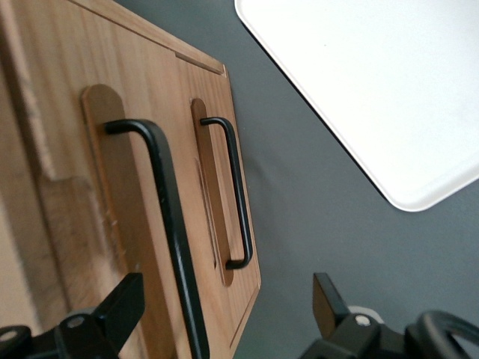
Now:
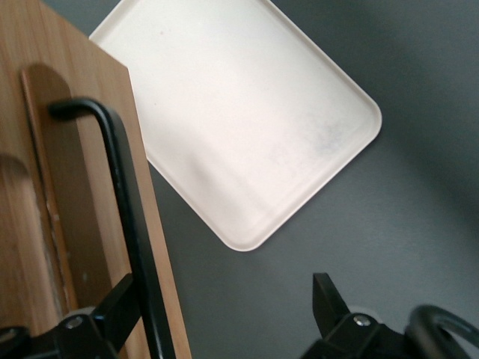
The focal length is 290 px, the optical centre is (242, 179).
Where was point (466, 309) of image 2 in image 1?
out of view
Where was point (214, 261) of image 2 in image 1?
[372, 218]
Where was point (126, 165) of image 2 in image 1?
moved
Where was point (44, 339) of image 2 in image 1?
on the gripper
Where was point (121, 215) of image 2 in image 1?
moved
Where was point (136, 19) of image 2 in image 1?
out of view
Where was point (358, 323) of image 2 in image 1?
on the gripper
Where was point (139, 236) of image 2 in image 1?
moved
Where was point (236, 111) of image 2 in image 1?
[425, 56]
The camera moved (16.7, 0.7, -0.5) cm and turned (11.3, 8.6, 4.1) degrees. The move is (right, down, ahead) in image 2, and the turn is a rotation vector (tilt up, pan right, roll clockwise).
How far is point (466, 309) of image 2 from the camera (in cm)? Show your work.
Same point in image 1: out of view, so can't triangulate
Depth ≈ 36.8 cm
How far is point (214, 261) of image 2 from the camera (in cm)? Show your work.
Same point in image 1: (372, 218)
Lens distortion: small
With the camera's turn undone = (372, 218) rotated by (-11.3, -8.6, -4.1) degrees = (331, 267)
Disparity in x = 331 − 214 = 117 px
Pixels from centre = 331 − 242 = 89 px
Depth = (focal length × move right − pixels from centre × move ahead) / disparity = (290 × 16.7 − 89 × (-0.5)) / 117 = (4843 − (-44.5)) / 117 = 4887.5 / 117 = 41.8 cm
